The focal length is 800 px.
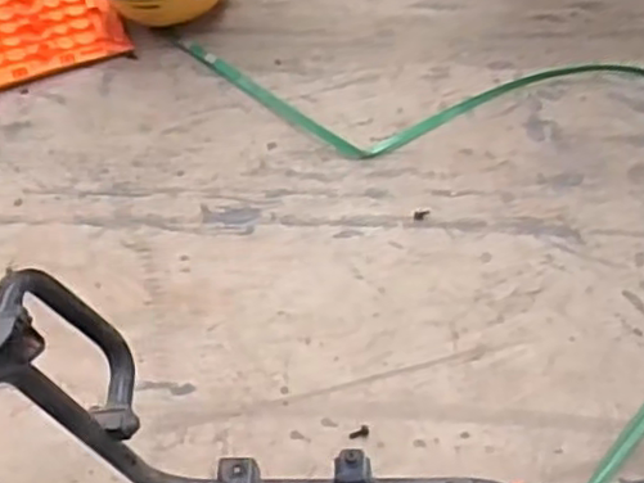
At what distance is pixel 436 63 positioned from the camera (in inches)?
52.53

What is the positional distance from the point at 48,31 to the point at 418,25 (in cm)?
62.7

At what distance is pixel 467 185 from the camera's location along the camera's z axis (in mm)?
1154

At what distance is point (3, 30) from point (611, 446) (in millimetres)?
1137

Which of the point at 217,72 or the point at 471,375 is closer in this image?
the point at 471,375

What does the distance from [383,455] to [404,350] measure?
141 millimetres

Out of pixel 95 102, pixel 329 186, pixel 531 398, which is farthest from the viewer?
pixel 95 102

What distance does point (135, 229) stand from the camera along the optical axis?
1114 mm

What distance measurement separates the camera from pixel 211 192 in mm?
1163

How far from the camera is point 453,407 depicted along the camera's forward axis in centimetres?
94.8

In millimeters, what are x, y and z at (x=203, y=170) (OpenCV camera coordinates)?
(-177, -105, 1191)

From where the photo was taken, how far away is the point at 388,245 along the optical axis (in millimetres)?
1098

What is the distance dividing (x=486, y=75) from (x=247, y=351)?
613 mm

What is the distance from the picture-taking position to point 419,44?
1368 mm

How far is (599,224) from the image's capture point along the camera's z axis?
3.690 feet

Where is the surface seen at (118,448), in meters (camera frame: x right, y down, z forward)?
(-0.152, 0.156, 0.583)

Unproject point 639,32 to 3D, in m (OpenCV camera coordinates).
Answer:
(0.521, -0.341, 1.366)

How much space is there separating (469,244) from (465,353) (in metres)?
0.173

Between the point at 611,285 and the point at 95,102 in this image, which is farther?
the point at 95,102

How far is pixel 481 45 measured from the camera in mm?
1351

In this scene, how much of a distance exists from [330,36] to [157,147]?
36.8cm

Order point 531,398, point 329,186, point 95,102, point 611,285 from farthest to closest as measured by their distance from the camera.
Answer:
point 95,102, point 329,186, point 611,285, point 531,398
